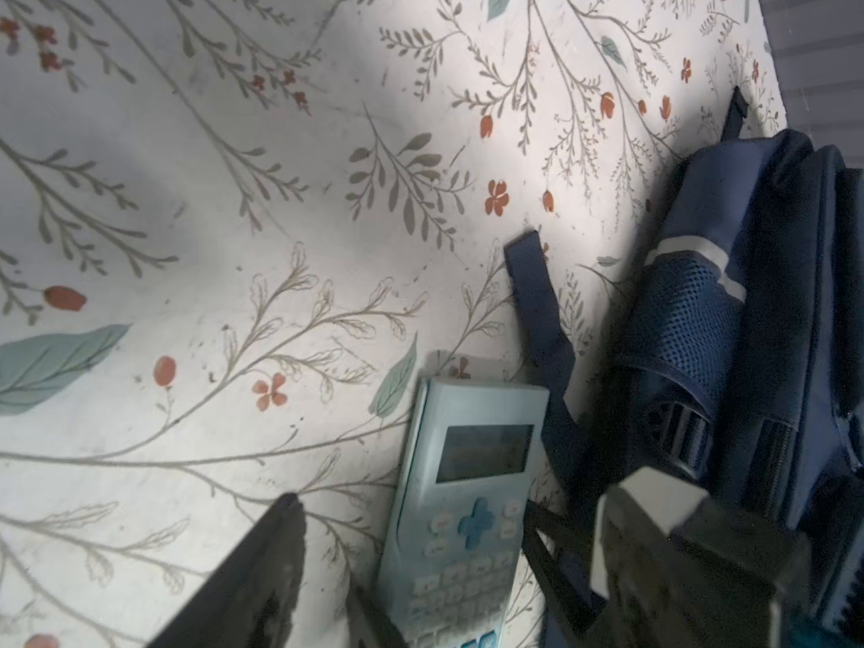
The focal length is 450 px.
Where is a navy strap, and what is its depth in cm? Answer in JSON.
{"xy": [553, 357], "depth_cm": 24.6}
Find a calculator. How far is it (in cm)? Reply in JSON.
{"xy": [456, 528], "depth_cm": 19.6}
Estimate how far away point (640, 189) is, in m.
0.300
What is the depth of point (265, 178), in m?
0.144
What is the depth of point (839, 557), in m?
0.217
